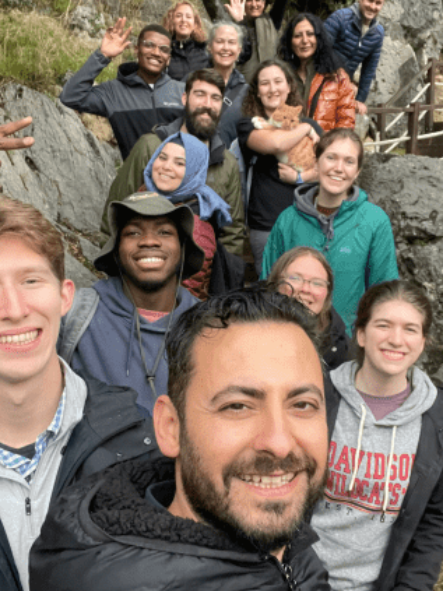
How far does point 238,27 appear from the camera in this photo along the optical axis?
5.21 metres

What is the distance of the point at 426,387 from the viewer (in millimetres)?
2366

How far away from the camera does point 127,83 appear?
479cm

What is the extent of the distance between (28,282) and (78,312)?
710 mm

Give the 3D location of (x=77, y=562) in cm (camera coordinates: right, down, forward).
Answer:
(-25, 46, 107)

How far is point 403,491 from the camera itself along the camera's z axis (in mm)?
2269

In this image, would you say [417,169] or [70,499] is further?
[417,169]

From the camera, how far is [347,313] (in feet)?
11.6

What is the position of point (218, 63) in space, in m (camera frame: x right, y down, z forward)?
(-0.02, -1.89, 4.89)

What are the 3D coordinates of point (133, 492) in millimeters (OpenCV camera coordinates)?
(-181, 406, 1268)

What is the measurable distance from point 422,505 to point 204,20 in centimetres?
1271

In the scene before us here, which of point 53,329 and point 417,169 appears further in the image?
point 417,169

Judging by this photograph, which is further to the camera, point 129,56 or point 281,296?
point 129,56

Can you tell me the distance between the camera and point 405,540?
2279 mm

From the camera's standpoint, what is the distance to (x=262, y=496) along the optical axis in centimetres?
118

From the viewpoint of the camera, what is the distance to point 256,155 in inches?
171

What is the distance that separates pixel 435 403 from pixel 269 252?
5.40 feet

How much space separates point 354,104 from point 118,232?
3.63m

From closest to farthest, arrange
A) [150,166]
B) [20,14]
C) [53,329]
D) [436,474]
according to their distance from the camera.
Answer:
[53,329] → [436,474] → [150,166] → [20,14]

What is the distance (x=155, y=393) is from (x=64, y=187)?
11.5 ft

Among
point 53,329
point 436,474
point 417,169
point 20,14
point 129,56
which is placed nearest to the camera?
point 53,329

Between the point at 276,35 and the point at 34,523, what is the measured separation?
5441 mm

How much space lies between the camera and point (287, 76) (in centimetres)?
427
